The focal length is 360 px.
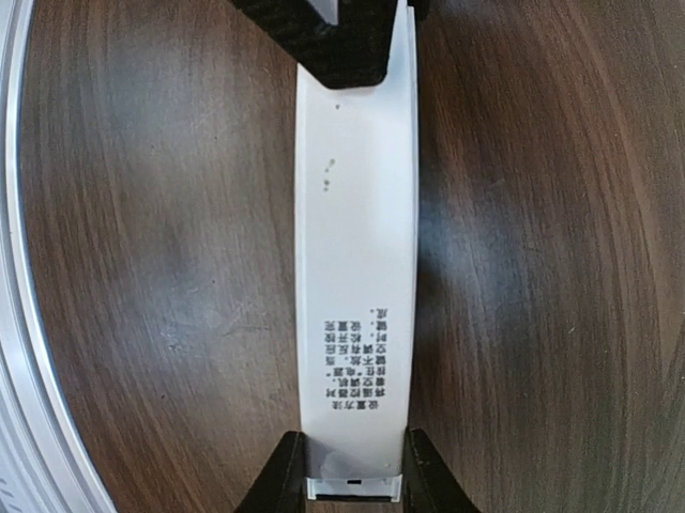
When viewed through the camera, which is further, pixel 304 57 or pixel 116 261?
pixel 116 261

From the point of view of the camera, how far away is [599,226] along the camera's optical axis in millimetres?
110

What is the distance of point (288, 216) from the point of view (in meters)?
0.114

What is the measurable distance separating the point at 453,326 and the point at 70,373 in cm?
16.0

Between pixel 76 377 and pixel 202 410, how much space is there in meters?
0.064

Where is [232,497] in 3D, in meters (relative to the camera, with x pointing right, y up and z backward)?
(-0.048, -0.101, -0.122)

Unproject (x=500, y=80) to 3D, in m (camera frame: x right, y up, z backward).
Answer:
(0.053, 0.060, -0.108)

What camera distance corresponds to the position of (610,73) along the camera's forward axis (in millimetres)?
105

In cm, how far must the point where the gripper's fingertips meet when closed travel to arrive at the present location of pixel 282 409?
3.6

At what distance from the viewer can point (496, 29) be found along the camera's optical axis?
10.6 centimetres

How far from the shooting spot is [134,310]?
11.8 cm

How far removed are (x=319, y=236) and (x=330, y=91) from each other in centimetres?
3.5

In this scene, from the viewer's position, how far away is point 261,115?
4.40 inches

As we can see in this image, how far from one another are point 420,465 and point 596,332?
0.293 feet

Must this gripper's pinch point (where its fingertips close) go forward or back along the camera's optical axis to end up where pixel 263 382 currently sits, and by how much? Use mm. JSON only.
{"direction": "forward", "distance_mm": 26}

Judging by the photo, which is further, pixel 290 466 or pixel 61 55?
pixel 61 55

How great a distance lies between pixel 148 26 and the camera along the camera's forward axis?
0.363 ft

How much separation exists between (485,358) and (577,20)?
0.137 metres

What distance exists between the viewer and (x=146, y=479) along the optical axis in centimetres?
12.4

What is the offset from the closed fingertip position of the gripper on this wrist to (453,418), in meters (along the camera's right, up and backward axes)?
(0.036, -0.004, -0.024)

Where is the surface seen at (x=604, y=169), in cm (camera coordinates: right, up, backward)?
(9.5, 3.1, -10.8)

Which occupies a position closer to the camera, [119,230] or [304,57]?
[304,57]

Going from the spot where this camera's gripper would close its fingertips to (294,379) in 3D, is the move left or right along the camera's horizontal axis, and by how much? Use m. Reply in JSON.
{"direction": "left", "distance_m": 0.020}

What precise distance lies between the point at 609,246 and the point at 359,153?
10.0 cm

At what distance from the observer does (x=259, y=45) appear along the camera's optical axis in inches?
4.33
